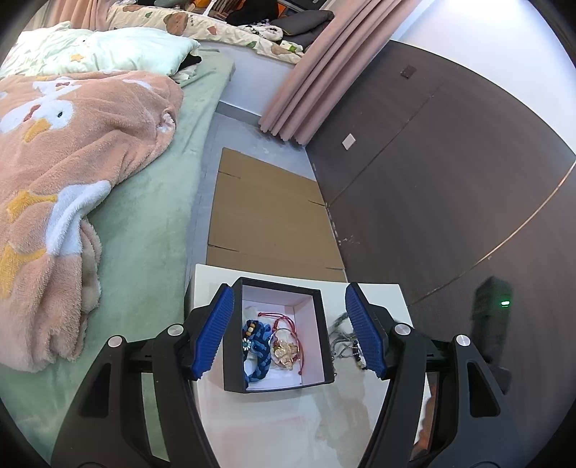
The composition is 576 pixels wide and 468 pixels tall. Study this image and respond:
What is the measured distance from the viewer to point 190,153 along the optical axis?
0.399 m

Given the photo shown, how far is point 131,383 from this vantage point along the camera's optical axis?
0.049 meters

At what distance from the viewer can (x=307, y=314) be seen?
27.0 cm

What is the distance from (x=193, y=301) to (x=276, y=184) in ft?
3.646

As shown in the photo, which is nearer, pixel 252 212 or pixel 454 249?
pixel 454 249

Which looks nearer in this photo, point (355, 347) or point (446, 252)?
point (355, 347)

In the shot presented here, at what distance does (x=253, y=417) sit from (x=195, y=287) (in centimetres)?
17.2

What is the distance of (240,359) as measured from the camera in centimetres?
17.2

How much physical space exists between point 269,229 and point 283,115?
2.963 ft

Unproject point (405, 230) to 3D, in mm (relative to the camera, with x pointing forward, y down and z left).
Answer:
(880, -3, -515)

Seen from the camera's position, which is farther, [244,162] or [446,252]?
[244,162]

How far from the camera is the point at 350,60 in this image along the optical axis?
115.5 centimetres

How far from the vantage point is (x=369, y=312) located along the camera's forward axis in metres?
0.084

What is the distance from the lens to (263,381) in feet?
0.707

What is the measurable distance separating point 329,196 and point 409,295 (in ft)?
2.696

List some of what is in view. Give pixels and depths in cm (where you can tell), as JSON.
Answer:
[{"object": "white table", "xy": [288, 414], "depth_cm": 20.1}, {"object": "pink blanket", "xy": [72, 180]}, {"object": "blue braided bracelet", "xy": [257, 346]}, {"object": "open black box", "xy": [319, 324], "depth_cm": 25.0}, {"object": "dark wall", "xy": [432, 180], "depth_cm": 79.4}, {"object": "gold charm", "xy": [286, 351], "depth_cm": 25.0}]

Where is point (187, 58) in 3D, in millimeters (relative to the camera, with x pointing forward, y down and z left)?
(531, -596, 348)

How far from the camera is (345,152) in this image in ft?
4.407
